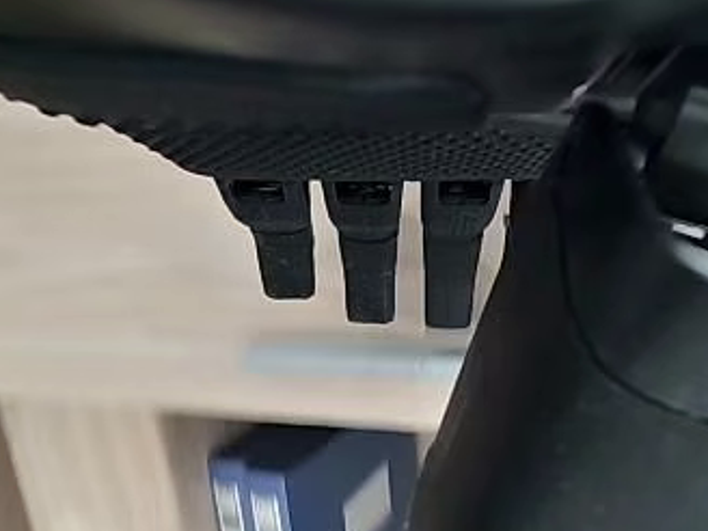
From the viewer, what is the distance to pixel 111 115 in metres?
0.070

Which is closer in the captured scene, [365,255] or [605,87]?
[605,87]

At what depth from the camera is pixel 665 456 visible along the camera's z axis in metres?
0.058

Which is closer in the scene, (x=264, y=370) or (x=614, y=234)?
(x=614, y=234)

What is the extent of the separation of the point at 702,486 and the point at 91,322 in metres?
0.259

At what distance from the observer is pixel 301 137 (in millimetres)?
96

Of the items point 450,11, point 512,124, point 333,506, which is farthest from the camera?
point 333,506

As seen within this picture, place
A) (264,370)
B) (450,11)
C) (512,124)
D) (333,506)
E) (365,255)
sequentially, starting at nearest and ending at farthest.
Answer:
(450,11) < (512,124) < (365,255) < (264,370) < (333,506)

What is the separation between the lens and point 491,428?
0.225 feet

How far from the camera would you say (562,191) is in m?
0.062

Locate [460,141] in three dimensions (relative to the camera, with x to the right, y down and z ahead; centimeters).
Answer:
(1.5, -1.7, 8.7)

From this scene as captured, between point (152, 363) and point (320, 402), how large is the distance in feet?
0.240

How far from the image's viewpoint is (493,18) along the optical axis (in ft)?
0.166

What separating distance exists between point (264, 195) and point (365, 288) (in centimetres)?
5.2

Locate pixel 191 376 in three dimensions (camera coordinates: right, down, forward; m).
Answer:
(-0.063, 0.044, 0.263)

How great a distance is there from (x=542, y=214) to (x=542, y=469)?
2.6 cm

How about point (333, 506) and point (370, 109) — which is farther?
point (333, 506)

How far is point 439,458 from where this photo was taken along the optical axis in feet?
0.259

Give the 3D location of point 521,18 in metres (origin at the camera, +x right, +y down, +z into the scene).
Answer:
(0.013, -0.019, 0.050)

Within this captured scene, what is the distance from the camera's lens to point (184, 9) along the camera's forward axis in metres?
0.055

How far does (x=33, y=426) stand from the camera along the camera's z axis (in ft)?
1.099
